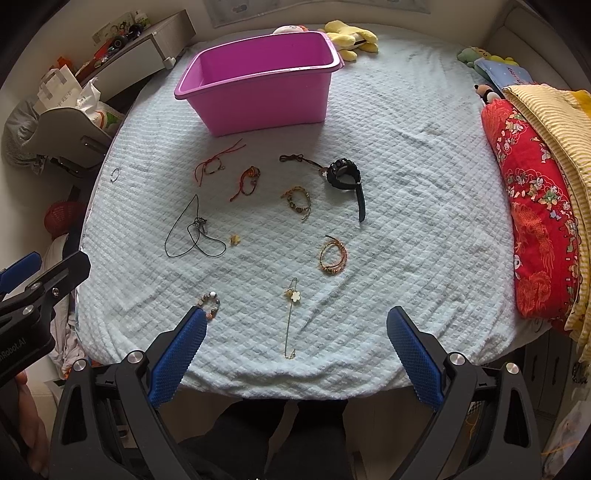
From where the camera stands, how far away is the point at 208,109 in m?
0.41

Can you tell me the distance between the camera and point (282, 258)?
0.43 meters

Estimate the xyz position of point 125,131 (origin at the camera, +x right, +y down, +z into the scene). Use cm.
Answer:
(-65.8, -46.4, 59.5)

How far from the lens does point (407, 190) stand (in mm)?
450

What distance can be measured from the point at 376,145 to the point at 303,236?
0.968 ft

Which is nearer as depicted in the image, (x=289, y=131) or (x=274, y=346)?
(x=274, y=346)

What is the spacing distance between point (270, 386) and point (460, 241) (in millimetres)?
495

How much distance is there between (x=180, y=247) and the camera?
0.46 metres

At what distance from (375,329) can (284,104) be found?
50.9 cm

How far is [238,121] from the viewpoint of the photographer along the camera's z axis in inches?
18.79

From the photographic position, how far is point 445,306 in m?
0.38

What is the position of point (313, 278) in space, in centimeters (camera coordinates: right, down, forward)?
(3.1, 4.9, 41.9)

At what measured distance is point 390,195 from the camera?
0.45 m

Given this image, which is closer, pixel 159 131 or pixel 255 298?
pixel 255 298

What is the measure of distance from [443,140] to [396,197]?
0.28 meters

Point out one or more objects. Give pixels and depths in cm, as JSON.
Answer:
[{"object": "flower charm", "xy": [295, 297], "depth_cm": 40.9}]

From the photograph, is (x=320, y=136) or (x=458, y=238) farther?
(x=320, y=136)

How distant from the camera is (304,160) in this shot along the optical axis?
1.585ft
